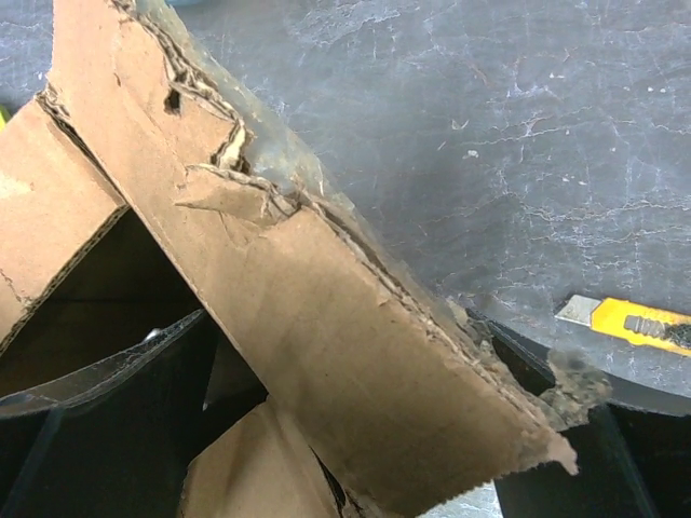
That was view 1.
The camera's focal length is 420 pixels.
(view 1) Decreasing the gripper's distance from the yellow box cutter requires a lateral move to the right.
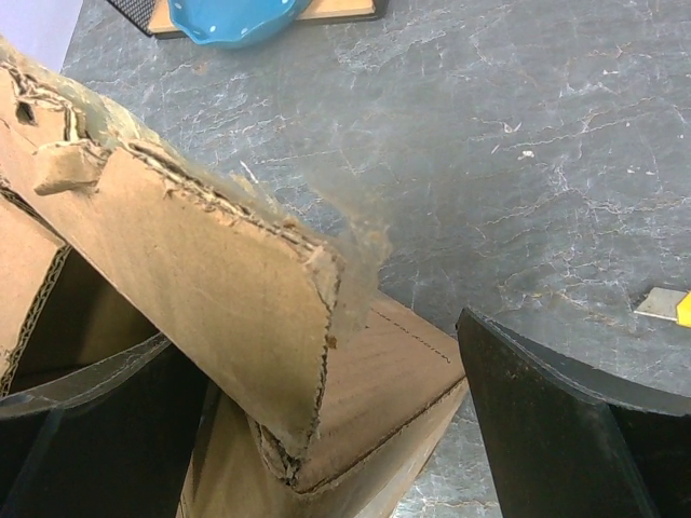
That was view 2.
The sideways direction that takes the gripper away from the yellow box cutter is left.
